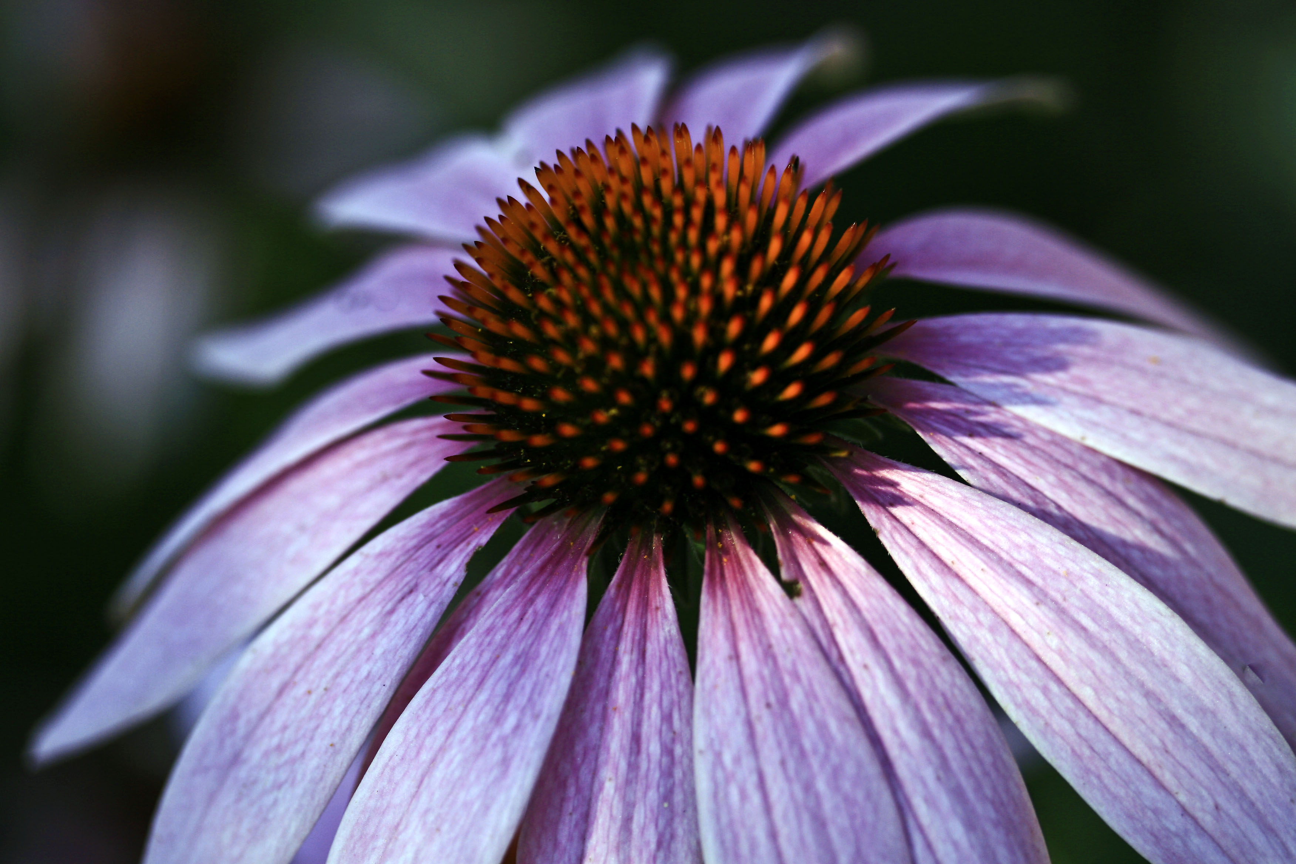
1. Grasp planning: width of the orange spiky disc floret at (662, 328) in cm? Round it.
~3 centimetres
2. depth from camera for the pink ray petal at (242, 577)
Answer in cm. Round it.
~11 centimetres
